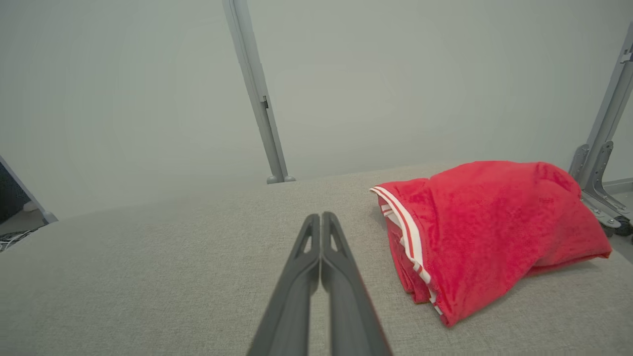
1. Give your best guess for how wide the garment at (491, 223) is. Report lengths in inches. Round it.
9 in
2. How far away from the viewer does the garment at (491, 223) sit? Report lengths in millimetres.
245 mm
